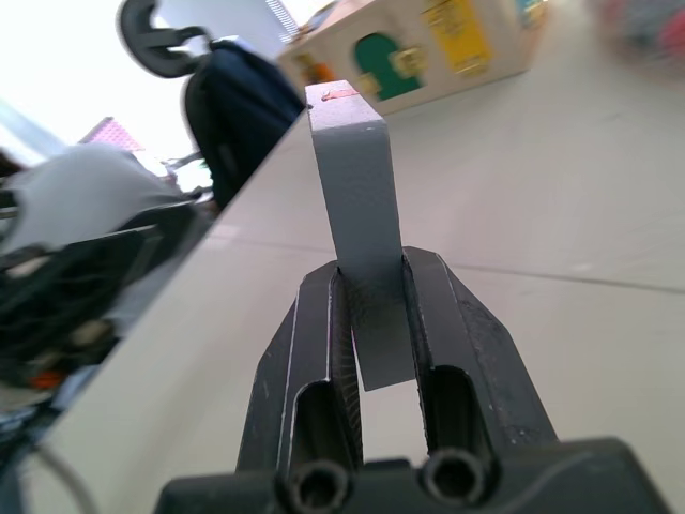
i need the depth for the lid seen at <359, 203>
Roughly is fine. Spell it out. nine centimetres
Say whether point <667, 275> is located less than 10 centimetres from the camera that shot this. no
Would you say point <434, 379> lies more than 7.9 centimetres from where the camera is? no
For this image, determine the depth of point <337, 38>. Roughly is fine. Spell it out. forty-nine centimetres
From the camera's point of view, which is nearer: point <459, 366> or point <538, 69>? point <459, 366>
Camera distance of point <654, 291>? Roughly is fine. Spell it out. twenty-three centimetres
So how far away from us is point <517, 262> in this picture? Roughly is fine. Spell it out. twenty-nine centimetres
